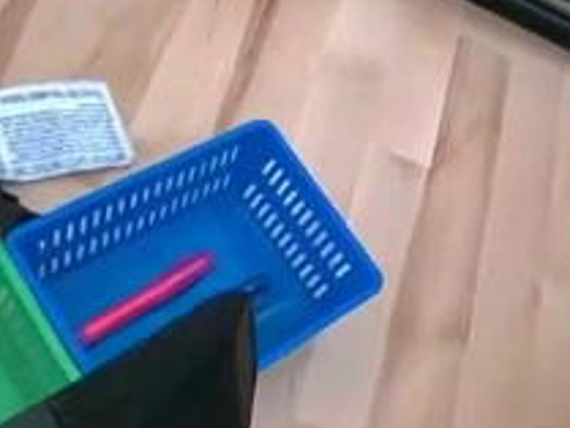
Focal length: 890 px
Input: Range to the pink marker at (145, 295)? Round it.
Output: 19 in
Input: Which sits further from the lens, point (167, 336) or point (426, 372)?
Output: point (426, 372)
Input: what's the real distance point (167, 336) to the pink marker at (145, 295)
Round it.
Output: 15 in
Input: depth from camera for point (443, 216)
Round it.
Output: 22 in
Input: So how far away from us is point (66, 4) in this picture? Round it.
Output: 22 in
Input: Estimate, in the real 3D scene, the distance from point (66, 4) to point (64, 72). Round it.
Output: 2 in
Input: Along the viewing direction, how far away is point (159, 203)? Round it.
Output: 19 in
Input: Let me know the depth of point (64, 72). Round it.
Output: 21 in
